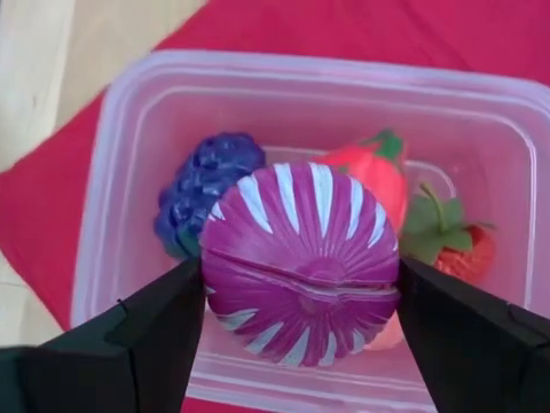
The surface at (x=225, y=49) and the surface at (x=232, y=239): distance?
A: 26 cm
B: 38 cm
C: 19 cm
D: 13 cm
D: 13 cm

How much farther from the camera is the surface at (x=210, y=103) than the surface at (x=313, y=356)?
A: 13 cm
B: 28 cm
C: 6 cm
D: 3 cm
C: 6 cm

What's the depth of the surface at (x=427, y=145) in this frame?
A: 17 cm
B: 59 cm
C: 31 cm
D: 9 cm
A: 17 cm

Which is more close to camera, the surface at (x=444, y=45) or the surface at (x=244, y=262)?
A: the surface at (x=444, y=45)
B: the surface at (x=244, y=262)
B: the surface at (x=244, y=262)

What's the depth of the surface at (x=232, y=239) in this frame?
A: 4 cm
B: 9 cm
B: 9 cm

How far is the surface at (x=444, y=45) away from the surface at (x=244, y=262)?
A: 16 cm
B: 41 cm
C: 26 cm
A: 16 cm

